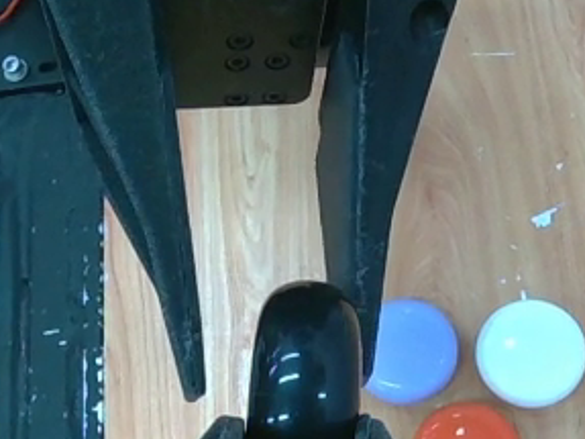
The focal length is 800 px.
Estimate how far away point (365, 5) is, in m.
0.145
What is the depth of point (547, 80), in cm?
40.4
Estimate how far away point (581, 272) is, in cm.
38.0
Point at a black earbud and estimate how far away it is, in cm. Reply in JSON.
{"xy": [304, 401], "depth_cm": 13.7}
